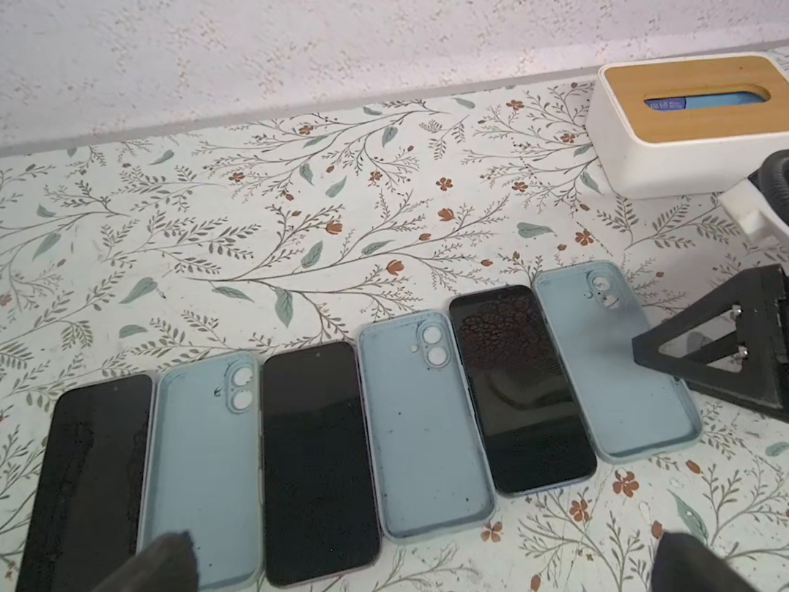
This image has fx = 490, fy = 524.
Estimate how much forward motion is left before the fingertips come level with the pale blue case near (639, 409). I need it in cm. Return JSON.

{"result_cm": 20.8}

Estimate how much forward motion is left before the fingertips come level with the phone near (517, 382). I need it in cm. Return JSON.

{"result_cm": 22.3}

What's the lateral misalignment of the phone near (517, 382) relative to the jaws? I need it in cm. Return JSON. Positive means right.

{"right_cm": 6.1}

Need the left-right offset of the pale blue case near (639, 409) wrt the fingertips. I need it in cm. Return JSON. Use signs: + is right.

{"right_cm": 14.6}

